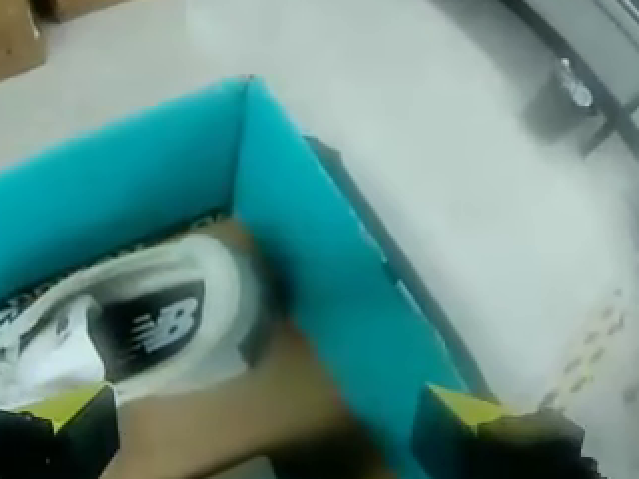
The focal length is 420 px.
Query: At what distance from the camera does the teal shoebox seen at x=8, y=232 appear? Round it.
Result: 7 in
Query: how about pixel x=120, y=204, is it farther than 6.6 in from the camera
Yes or no?
Result: yes
Query: Need to know if pixel x=510, y=6 is further from the camera than pixel x=126, y=226. Yes or no?
Result: yes
Query: Give the depth of pixel x=390, y=270 relative to the camera. Round it.
Result: 7 in
Query: If I'm looking through this camera, how far away is pixel x=462, y=440? Round it.
Result: 3 in
Query: Distance from camera to pixel x=40, y=146: does it exceed 30 in? Yes or no?
Result: yes
Query: Please report the distance between the lens and pixel x=14, y=60. Round it.
Result: 44 in
Query: how far pixel x=462, y=440 from the teal shoebox seen at x=8, y=232
Round it.
Result: 9 in
